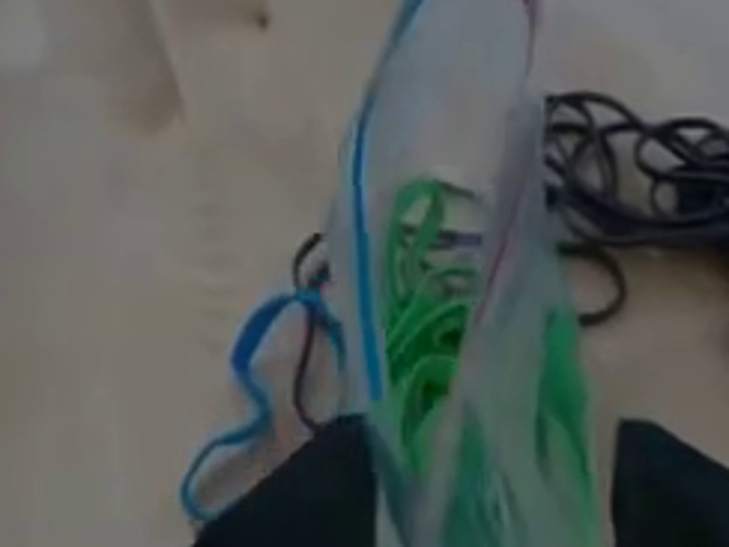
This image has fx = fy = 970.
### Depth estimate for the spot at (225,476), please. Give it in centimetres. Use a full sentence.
From where the picture was taken, the spot at (225,476) is about 25.2 centimetres away.

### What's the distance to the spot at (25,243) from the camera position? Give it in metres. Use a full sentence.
The camera is separated from the spot at (25,243) by 0.311 metres.

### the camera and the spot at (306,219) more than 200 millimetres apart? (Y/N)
Y

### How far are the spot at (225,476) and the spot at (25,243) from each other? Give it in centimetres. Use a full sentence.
A straight line from the spot at (225,476) to the spot at (25,243) would be 11.2 centimetres long.

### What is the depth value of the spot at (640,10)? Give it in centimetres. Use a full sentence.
The estimated depth of the spot at (640,10) from the camera is 36.6 centimetres.

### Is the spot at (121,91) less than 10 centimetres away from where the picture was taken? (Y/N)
N

